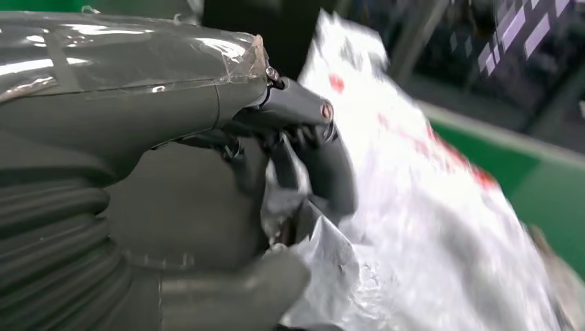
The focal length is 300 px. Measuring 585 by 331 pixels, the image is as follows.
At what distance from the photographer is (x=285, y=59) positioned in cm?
38.9
